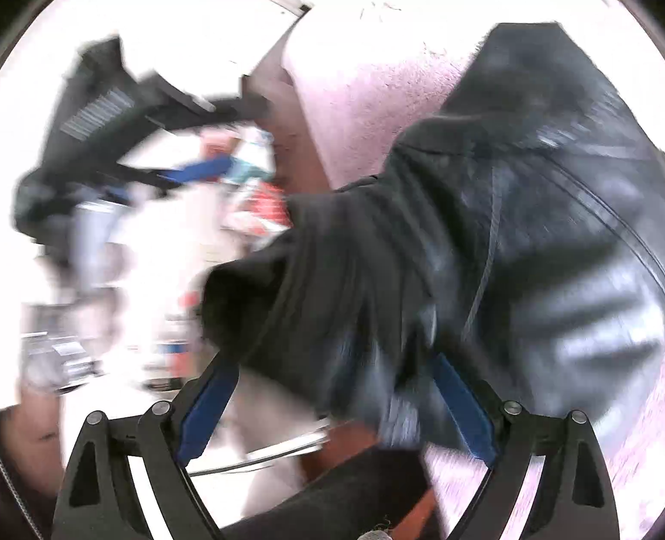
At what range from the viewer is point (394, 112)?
0.46 meters

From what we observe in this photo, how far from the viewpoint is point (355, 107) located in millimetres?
542

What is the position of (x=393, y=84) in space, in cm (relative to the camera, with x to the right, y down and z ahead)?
(13.2, -41.2, 46.7)

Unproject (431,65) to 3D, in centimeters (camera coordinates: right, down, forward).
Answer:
(20.2, -42.8, 39.7)

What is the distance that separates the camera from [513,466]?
37 mm

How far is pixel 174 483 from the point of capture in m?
0.04

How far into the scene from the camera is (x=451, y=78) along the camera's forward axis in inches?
14.29

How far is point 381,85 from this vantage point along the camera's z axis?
493 mm

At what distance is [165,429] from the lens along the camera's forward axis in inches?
2.19

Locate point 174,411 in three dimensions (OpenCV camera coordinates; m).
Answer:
(-0.050, 0.044, 0.063)

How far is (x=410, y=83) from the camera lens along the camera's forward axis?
1.421ft

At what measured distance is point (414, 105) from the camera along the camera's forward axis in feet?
1.39
